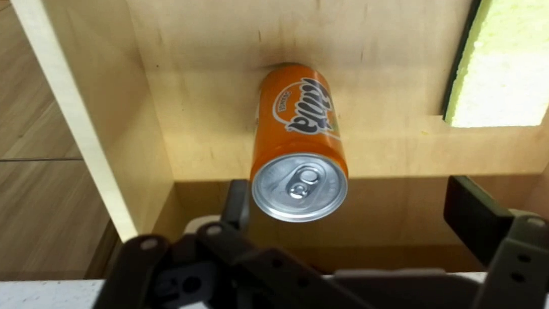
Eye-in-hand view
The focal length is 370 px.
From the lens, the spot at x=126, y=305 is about 8.3 cm away.
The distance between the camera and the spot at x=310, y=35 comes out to 25.6 cm.
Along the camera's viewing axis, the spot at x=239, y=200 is 13.8 cm out.
